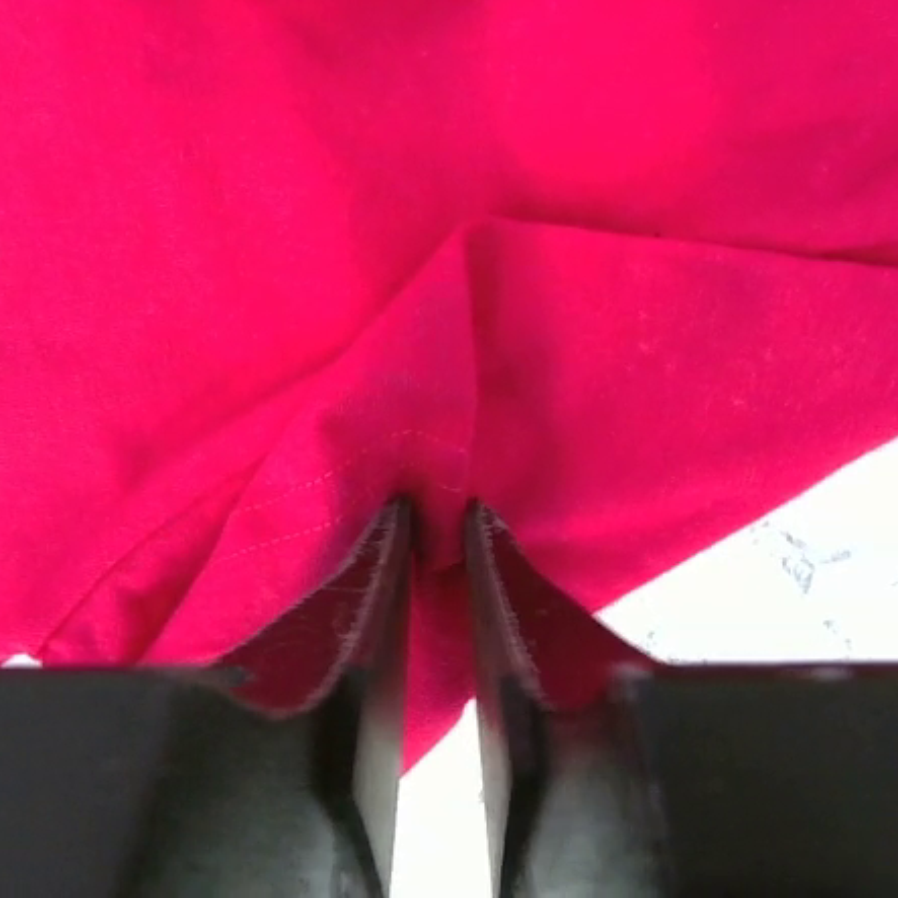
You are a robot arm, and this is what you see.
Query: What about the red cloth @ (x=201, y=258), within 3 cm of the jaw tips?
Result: no
